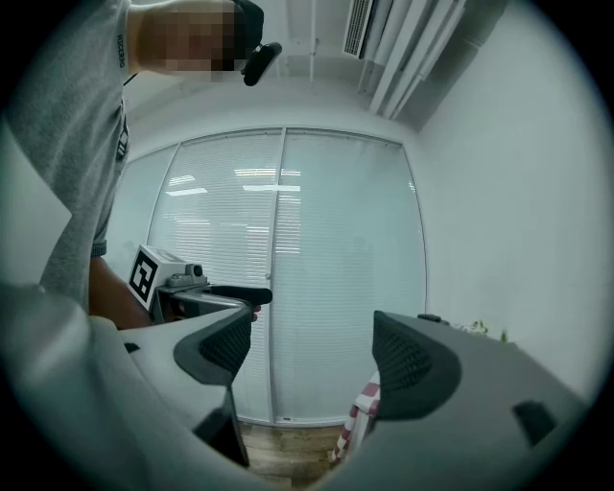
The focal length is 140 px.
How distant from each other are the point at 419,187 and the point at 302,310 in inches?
49.41

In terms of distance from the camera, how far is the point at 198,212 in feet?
2.854

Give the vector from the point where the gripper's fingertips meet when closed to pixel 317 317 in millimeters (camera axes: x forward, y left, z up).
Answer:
(681, -61, -378)

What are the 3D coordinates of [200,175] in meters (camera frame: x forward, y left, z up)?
(0.924, 0.846, 0.541)

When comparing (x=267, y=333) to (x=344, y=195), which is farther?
(x=344, y=195)

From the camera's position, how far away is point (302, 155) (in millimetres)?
971

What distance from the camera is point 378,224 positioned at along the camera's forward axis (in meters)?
0.902

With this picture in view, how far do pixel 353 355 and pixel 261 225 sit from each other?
99.0cm

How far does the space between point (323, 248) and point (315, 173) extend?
53.1 cm

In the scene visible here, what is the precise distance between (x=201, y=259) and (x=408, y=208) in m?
1.480

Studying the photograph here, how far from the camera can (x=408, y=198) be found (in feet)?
3.125

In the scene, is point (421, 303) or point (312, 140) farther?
point (312, 140)

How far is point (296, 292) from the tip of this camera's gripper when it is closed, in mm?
740

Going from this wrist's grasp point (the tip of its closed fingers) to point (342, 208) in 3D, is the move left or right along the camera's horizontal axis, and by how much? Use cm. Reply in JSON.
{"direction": "right", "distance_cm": 22.8}

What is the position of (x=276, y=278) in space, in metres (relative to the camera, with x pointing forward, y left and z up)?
(0.817, 0.180, -0.202)

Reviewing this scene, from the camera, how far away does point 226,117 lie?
101.6 cm

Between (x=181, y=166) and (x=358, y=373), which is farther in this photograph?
(x=181, y=166)

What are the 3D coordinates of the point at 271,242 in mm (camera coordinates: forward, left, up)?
(837, 216, 9)

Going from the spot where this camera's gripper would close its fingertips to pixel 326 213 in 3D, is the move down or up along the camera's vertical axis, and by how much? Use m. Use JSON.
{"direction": "up", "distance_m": 0.245}

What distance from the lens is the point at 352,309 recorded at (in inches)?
31.64

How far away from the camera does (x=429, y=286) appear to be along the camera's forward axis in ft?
2.705

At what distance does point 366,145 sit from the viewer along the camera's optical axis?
3.361 feet

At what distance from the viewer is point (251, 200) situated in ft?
2.911

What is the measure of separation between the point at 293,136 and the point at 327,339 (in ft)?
4.814

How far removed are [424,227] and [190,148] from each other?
2.090 m
